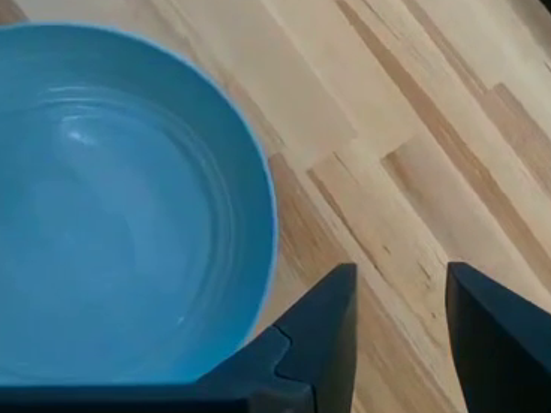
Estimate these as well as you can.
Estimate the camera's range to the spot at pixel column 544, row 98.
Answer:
342 mm
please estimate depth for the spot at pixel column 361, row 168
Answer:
334 mm
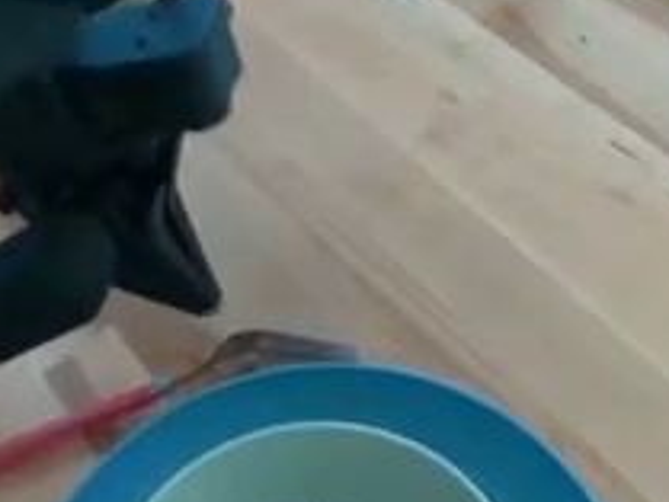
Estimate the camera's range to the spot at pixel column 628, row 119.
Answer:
562 mm
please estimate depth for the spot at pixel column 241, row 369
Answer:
503 mm
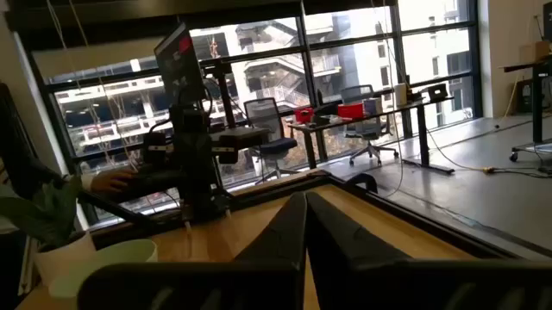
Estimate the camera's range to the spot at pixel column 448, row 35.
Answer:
4409 mm
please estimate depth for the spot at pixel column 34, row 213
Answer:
524 mm
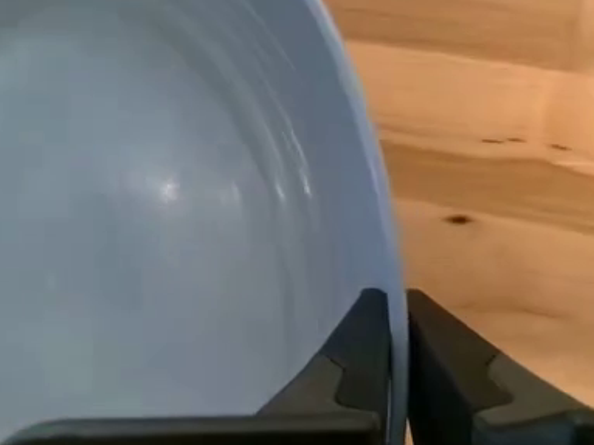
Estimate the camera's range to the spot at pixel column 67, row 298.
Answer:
148 mm
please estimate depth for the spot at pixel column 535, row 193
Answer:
142 mm
